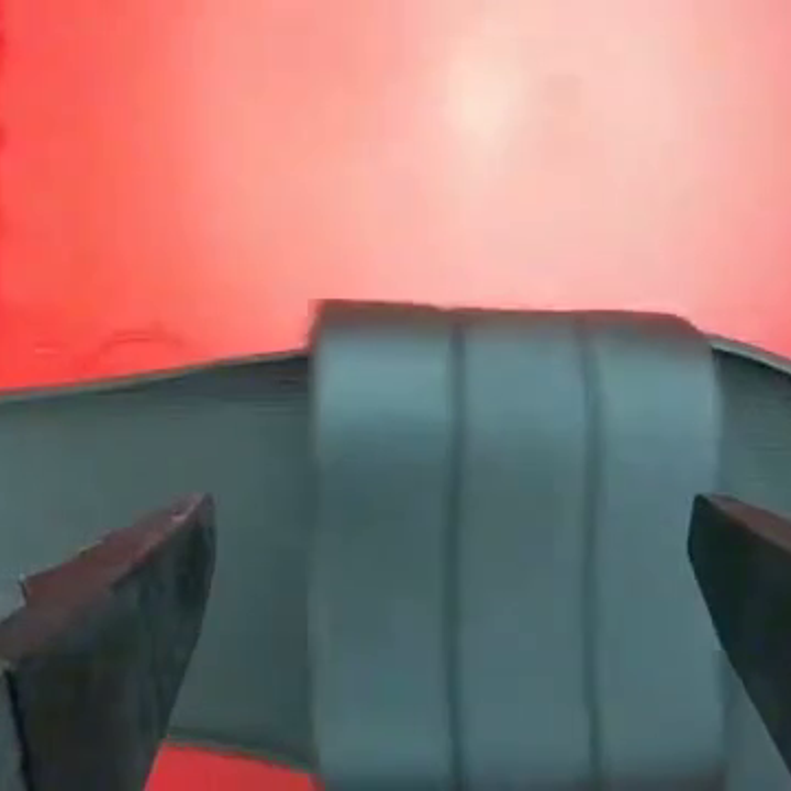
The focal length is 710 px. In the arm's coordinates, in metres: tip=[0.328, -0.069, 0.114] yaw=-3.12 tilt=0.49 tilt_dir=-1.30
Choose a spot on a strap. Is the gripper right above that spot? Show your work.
Strap: pixel (517, 658)
Where the gripper would land: (456, 510)
Offset right in the picture ≈ 0.012 m
Offset up in the picture ≈ -0.031 m
Picture right, in the arm's axes = (cos(yaw), sin(yaw)) = (cos(-3.12), sin(-3.12)) = (-1.000, -0.022)
Picture up, in the arm's axes = (-sin(yaw), cos(yaw)) = (0.022, -1.000)
Move = offset right · picture right + offset up · picture up = 0.012 · (-1.000, -0.022) + (-0.031) · (0.022, -1.000) = (-0.013, 0.031) m
Goal = tip + move = (0.328, -0.069) + (-0.013, 0.031) = (0.315, -0.038) m
Distance to move = √((-0.013)² + 0.031²) = 0.034 m
Lined up (within 0.02 m)? 0.034 ≥ 0.02, so no
